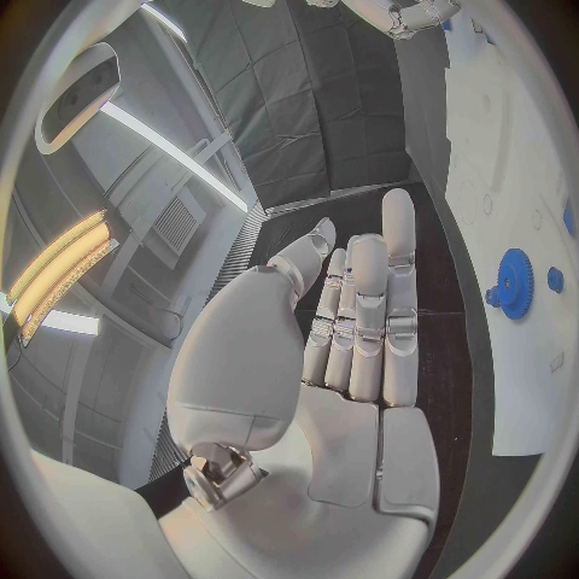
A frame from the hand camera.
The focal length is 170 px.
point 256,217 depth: 1.68 m
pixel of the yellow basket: Not visible
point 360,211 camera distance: 1.12 m
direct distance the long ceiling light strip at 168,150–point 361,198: 1.68 m
